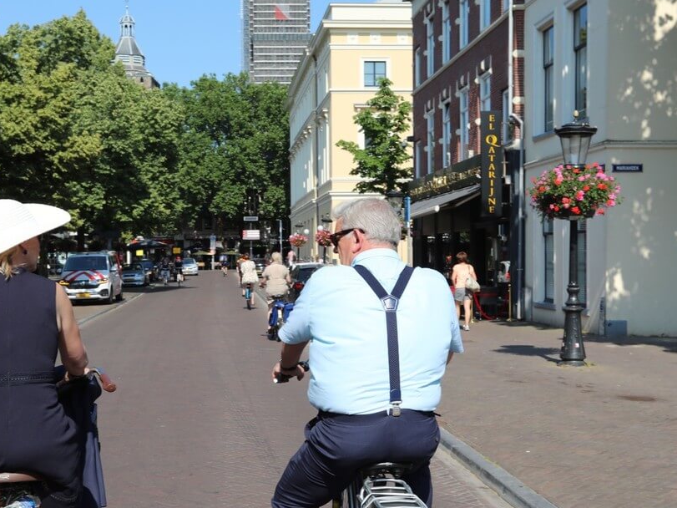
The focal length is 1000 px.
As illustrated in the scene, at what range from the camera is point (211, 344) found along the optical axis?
63.7ft

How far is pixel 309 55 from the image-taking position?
68.2 meters

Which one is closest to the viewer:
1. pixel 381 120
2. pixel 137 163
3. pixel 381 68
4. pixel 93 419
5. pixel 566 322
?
pixel 93 419

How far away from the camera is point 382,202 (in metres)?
3.84

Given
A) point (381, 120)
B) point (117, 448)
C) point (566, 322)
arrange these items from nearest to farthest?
point (117, 448) < point (566, 322) < point (381, 120)

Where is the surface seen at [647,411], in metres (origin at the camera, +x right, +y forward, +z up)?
(3.15, 10.32, -1.61)

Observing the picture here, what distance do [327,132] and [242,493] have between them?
5482 cm

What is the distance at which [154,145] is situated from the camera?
48.9 meters

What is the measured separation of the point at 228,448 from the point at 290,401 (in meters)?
3.10

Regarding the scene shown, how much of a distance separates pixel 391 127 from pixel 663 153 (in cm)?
1294

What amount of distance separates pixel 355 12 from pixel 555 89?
38.6m

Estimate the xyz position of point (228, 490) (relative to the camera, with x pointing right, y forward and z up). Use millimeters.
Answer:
(-769, 6951, -1653)

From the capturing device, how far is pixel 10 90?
33073 mm

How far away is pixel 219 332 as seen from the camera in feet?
73.9

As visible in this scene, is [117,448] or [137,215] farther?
[137,215]

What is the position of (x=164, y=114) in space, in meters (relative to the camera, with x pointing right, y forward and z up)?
(-8.36, 48.27, 6.69)

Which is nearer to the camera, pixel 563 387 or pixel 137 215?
pixel 563 387

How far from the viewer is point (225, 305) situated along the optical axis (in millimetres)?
35408

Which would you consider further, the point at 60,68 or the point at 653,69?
the point at 60,68

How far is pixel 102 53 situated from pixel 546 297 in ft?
116

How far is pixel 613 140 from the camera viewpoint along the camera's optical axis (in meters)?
19.4

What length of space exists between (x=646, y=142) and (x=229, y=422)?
12.3 meters

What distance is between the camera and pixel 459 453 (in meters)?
8.27
